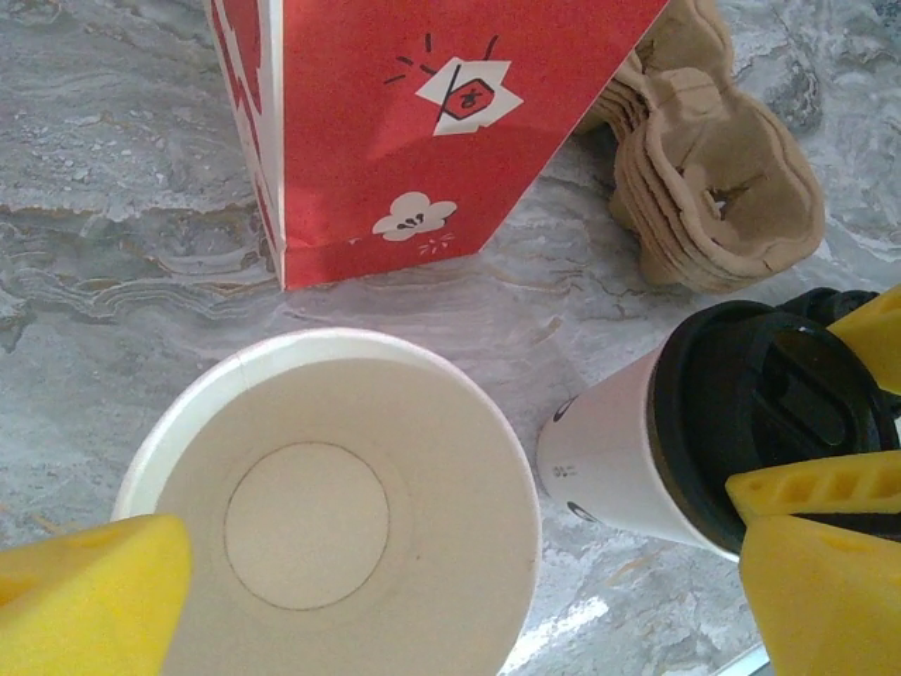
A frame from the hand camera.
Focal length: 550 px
Would moving the gripper left take it toward the red paper bag at (408, 127)? True or false?
Answer:
true
Relative to the gripper's fingertips, which is closer, the cup carriers at (718, 197) or the open white cup at (310, 521)?
Answer:
the open white cup
For reaching the cup carriers at (718, 197), does the takeout coffee at (606, 451) go up or down in the picture?
Answer:
up
which direction does the takeout coffee at (606, 451) need to be dragged to reach the red paper bag at (408, 127), right or left?
Answer:
left
